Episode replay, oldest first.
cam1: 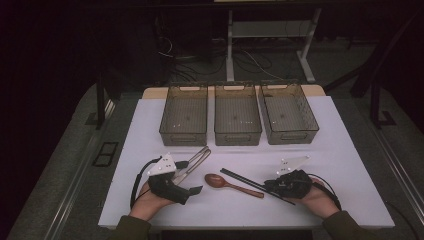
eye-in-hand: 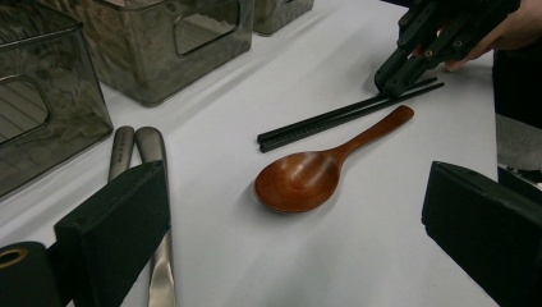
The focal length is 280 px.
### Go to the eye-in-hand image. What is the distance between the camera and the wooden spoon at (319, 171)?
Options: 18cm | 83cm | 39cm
18cm

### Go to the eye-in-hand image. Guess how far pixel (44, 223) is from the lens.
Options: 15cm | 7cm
15cm

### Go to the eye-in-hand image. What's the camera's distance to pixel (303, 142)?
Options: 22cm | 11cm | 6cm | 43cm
22cm

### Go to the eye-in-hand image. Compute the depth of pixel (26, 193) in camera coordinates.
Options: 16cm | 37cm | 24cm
16cm

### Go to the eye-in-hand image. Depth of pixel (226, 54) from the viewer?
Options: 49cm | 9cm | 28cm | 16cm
28cm

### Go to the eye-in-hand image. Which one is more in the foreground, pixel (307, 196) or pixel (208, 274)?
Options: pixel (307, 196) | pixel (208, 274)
pixel (208, 274)

